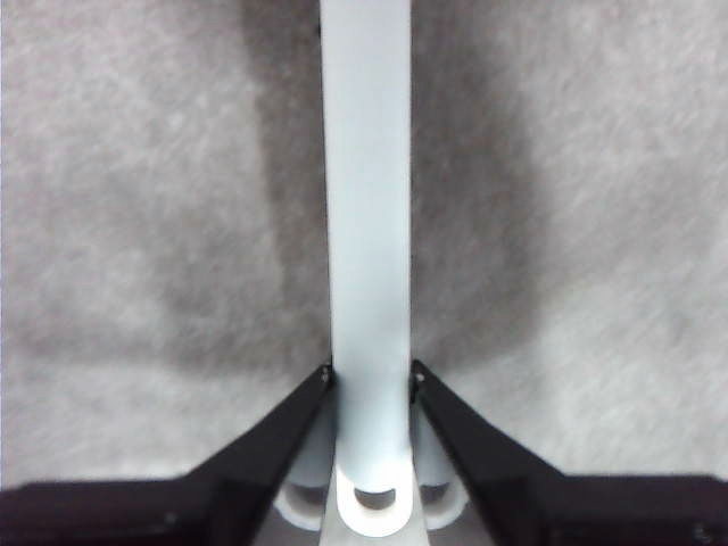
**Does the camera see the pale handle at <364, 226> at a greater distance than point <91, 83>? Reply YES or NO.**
NO.

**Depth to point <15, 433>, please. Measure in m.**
Depth: 0.135 meters.

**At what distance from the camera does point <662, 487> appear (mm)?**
It's 56 millimeters away.

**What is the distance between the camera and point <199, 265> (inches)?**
5.2 inches.

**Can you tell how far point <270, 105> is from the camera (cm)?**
Point <270, 105> sits about 12.8 centimeters away.

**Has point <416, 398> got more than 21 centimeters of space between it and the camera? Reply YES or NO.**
NO.

